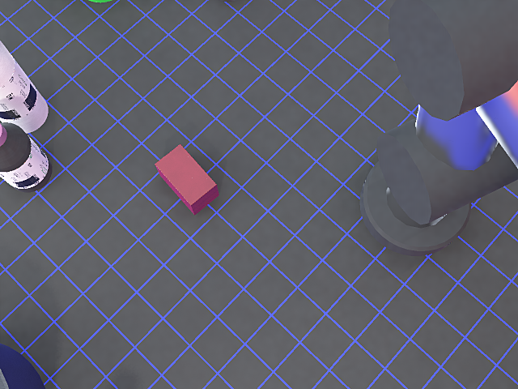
camera depth of the block @ (x=187, y=179): 73.3 cm
nearer to lens (the spot at pixel (x=67, y=70) / the spot at pixel (x=445, y=140)): the spot at pixel (x=445, y=140)
less depth (the spot at pixel (x=16, y=384) vs the spot at pixel (x=55, y=113)): the spot at pixel (x=16, y=384)
camera-to-spot at pixel (x=7, y=315) distance: 72.7 cm
real distance the block @ (x=187, y=179) to the spot at pixel (x=16, y=384): 28.6 cm
the spot at pixel (x=472, y=309) observed depth: 72.4 cm
the spot at pixel (x=59, y=96) distance to camera: 81.5 cm
